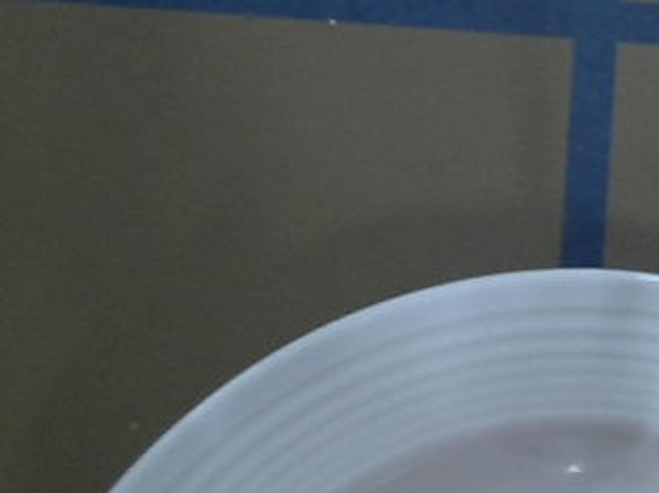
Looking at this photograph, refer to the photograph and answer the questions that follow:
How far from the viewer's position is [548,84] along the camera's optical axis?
22.0cm

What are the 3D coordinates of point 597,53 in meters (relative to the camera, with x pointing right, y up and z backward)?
(0.061, 0.045, -0.219)

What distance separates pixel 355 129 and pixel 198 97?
36mm

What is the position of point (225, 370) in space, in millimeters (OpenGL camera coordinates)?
(-23, -28, -220)

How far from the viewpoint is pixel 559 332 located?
180 mm

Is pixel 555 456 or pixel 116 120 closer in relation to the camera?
pixel 555 456

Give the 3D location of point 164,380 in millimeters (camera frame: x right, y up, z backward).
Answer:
(-36, -30, -222)

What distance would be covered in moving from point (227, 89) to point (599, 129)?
8.5 centimetres

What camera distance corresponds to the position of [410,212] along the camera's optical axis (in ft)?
0.72

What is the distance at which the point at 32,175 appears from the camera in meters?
0.23

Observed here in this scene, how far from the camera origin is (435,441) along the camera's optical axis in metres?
0.18

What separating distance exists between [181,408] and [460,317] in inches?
2.85

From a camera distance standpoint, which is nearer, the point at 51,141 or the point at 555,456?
the point at 555,456

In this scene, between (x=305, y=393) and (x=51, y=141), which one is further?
(x=51, y=141)

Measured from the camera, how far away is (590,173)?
217 mm

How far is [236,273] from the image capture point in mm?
223

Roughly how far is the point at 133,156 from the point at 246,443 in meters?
0.08

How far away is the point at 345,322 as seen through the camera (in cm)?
18.3

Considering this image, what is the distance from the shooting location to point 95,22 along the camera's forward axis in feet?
0.76

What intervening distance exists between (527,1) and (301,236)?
7.5cm

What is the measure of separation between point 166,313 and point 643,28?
126 millimetres
